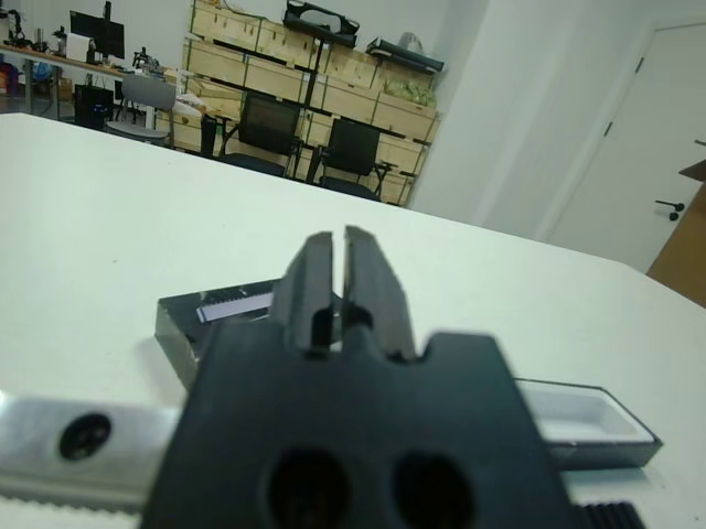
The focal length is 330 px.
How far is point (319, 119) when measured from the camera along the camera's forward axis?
265.2 cm

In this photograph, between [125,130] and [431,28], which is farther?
[431,28]

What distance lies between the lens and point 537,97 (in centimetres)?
248.6

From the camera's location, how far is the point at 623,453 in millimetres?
178

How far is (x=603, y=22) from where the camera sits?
2.27m

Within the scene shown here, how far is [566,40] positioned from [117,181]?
3.17 m

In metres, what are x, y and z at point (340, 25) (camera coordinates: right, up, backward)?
(0.051, 1.853, -2.498)

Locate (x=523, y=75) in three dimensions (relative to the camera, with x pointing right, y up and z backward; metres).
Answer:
(1.430, 1.441, -2.438)

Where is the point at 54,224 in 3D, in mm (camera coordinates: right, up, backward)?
(-230, 35, -266)

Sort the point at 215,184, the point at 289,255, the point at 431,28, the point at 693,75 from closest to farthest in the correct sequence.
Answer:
the point at 289,255 < the point at 215,184 < the point at 693,75 < the point at 431,28

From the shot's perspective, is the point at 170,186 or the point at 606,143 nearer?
the point at 170,186

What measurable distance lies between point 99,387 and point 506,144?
3.09 metres

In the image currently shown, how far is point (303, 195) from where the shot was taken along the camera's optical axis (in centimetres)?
59.0

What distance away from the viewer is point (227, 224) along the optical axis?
1.210 feet

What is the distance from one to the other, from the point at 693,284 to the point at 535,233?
130.3 cm

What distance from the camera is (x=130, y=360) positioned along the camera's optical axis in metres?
0.17

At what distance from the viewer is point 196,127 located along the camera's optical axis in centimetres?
241.8

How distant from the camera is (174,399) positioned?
15.5 cm

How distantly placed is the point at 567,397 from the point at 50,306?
32.0 cm

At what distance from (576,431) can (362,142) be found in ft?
8.21

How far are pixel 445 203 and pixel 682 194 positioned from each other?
1.48 m

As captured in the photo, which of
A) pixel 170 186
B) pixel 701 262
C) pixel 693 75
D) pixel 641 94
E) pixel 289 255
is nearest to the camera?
pixel 289 255
